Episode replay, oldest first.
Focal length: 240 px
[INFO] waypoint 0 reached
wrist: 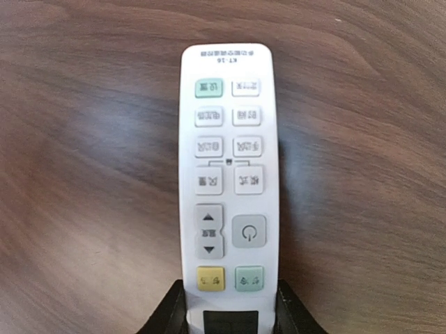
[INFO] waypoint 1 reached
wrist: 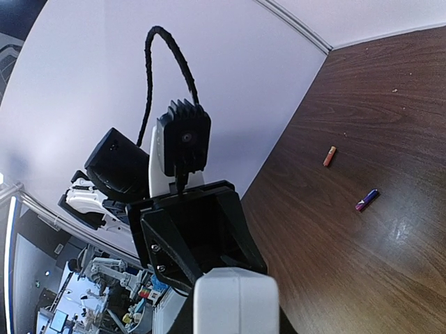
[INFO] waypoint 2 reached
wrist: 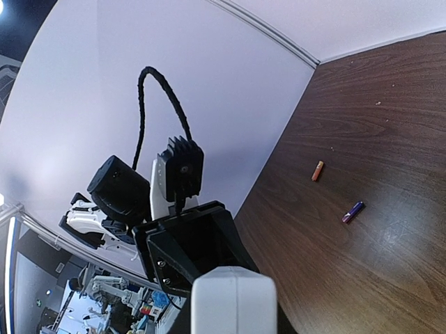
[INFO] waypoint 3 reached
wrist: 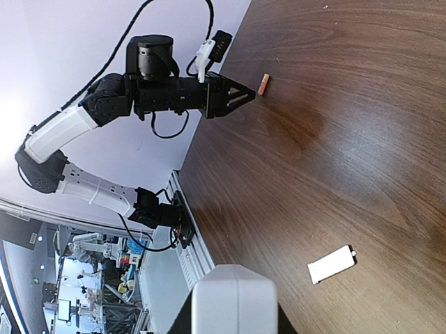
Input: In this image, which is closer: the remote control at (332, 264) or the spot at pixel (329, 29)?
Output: The remote control at (332, 264) is the nearer one.
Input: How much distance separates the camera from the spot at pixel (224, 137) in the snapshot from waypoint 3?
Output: I'd say 21.2 inches.
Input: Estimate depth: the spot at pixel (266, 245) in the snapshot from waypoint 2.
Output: Roughly 20.7 inches from the viewpoint.
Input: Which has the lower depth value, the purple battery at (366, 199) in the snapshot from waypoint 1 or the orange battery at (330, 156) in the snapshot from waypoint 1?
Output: The purple battery, I think.
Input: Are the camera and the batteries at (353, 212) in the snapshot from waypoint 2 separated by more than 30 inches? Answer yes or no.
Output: No.
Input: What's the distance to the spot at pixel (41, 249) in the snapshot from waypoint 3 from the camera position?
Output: Looks like 130.7 inches.
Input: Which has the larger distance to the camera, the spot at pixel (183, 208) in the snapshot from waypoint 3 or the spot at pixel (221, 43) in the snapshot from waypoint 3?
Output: It's the spot at pixel (183, 208) in the snapshot from waypoint 3.
